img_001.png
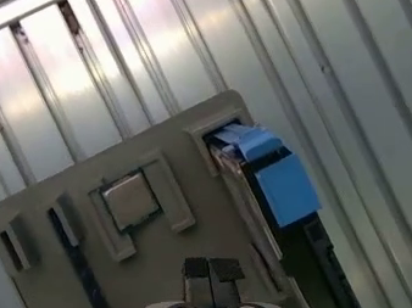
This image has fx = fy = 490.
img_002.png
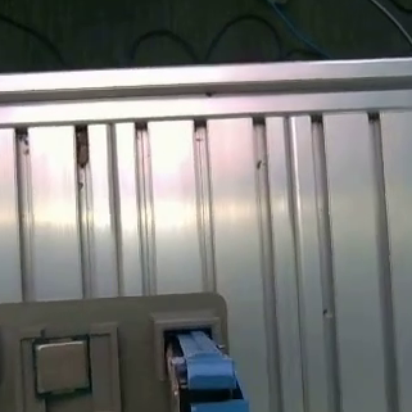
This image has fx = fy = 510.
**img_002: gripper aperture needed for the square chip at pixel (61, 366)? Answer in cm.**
Around 3.2 cm, I'd say.

